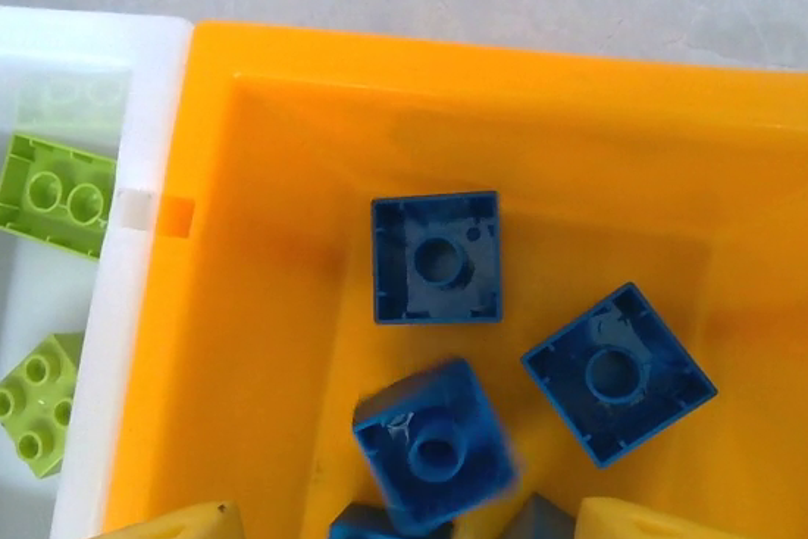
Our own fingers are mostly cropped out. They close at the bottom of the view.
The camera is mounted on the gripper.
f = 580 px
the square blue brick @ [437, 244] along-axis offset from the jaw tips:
3 inches.
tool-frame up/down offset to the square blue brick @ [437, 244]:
Up: 1 inch.
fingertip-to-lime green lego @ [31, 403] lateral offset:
Left: 4 inches.
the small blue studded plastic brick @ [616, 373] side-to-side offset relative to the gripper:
Right: 2 inches.
